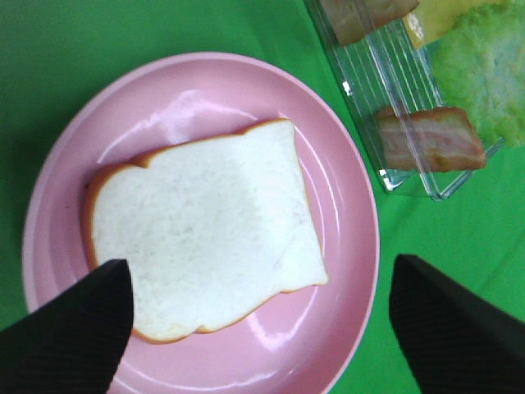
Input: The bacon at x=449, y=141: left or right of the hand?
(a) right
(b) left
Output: (a) right
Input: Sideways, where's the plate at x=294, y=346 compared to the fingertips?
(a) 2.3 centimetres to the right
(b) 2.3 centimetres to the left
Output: (a) 2.3 centimetres to the right
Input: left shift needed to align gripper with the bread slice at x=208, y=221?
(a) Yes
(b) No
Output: (a) Yes
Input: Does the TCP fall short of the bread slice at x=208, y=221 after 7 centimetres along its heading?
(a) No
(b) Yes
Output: (b) Yes
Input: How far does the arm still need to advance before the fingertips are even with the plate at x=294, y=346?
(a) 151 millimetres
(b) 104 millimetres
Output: (b) 104 millimetres
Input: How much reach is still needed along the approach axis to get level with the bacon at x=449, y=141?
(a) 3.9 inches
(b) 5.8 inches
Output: (b) 5.8 inches
